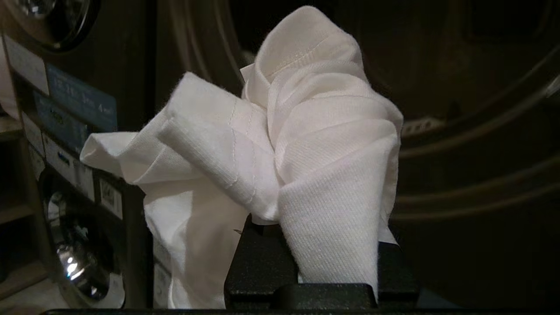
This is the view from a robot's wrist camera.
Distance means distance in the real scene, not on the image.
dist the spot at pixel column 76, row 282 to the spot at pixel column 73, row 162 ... 62.2 cm
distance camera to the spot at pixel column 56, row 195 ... 102.0 cm
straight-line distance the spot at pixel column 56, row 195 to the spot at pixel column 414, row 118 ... 121.0 cm
